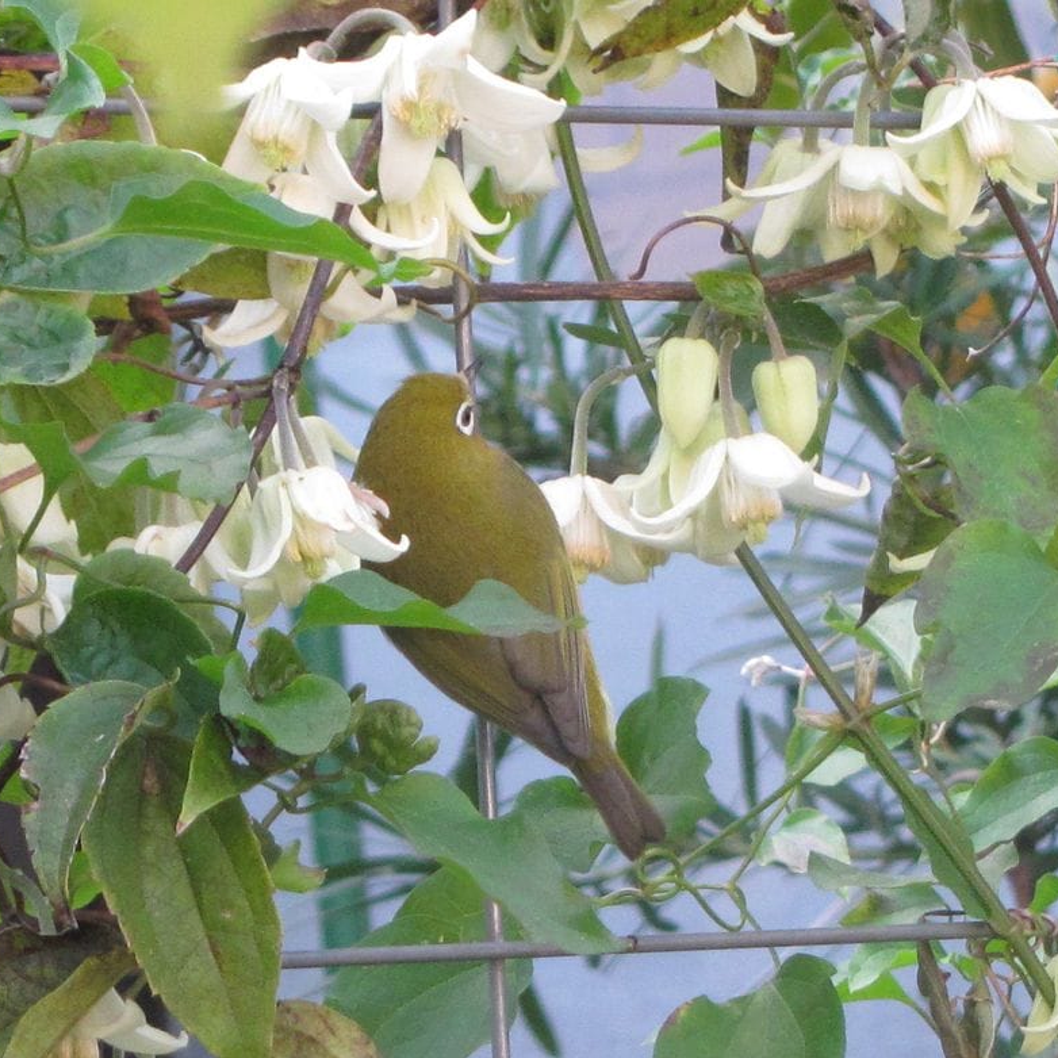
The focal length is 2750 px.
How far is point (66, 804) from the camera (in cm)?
45.2
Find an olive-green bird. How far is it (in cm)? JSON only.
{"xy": [502, 547], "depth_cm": 63.7}
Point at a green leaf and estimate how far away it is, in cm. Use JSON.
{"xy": [126, 218], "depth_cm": 43.7}
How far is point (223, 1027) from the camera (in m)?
0.463
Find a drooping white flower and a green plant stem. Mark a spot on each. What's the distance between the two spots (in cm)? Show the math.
Drooping white flower: pixel (843, 203), depth ≈ 52.8 cm
Green plant stem: pixel (905, 789), depth ≈ 52.6 cm
Gap across the image ≈ 11.3 cm
Depth gap = 52.8 - 52.6 = 0.2 cm
Total distance = sqrt(gap across the image^2 + depth gap^2) = sqrt(11.3^2 + 0.2^2) = 11.3 cm
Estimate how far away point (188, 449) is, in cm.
47.3
